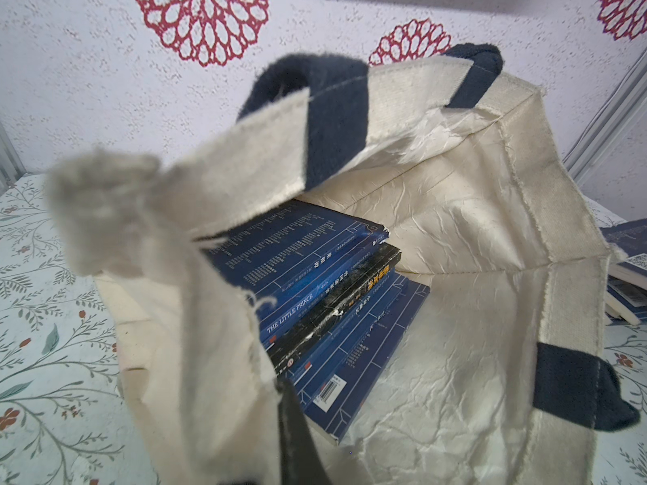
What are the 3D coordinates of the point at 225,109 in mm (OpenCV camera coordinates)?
(-182, -230, 476)

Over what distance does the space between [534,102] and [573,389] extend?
0.188m

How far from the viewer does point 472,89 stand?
0.184 m

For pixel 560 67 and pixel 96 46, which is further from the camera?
pixel 560 67

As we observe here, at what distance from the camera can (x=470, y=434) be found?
206 millimetres

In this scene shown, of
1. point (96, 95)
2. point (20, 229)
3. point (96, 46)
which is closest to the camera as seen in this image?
point (20, 229)

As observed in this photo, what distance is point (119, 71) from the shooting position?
399mm

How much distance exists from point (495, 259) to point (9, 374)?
44.9 cm

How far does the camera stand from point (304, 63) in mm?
70

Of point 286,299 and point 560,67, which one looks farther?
point 560,67

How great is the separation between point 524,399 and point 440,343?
0.068 metres

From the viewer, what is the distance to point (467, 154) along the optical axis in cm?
26.2

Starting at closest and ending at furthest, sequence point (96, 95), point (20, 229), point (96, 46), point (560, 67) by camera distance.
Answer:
1. point (20, 229)
2. point (96, 46)
3. point (96, 95)
4. point (560, 67)

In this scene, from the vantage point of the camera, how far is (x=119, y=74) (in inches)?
15.77

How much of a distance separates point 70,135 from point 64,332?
0.389 meters

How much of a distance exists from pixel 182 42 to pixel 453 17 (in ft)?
1.446

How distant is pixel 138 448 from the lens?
193mm

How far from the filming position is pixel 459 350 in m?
0.255

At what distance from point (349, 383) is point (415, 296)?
0.407 ft

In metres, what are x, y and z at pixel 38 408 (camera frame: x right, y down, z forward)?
(-0.237, 0.131, 0.192)

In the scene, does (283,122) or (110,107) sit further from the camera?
(110,107)

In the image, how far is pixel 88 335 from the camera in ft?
0.794

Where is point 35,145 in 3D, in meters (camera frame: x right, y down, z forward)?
(-0.532, -0.169, 0.421)
